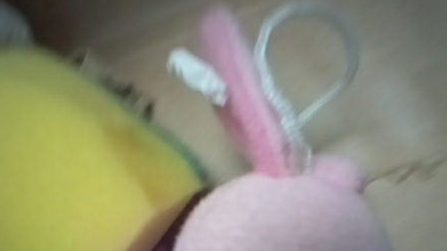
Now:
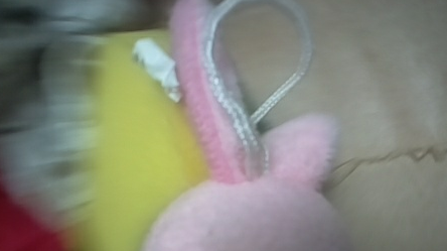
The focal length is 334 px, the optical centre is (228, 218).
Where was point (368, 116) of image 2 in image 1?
[329, 136]
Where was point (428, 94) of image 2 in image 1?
[397, 102]
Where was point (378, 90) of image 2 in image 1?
[335, 105]
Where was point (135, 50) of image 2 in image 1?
moved
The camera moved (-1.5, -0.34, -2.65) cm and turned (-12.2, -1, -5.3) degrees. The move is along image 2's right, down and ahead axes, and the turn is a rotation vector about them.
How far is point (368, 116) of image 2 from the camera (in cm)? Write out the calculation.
Same point in image 1: (329, 136)
Lens distortion: small
Corrected for the turn = (329, 136) rotated by (12.2, 1, 5.3) degrees = (355, 66)
Parallax in y = 66 - 116 = -50 px
Pixels from centre = 66 - 218 = -152 px
Depth = (focal length · move down - pixels from centre · move ahead) / parallax = (334 · (-0.34) - (-152) · (-2.65)) / (-50) = (-113.56 - 402.8) / (-50) = -516.36 / (-50) = 10.3 cm
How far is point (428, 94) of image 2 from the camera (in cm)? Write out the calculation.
Same point in image 1: (397, 102)
Lens distortion: too large to triangulate
Depth ≈ 10.3 cm
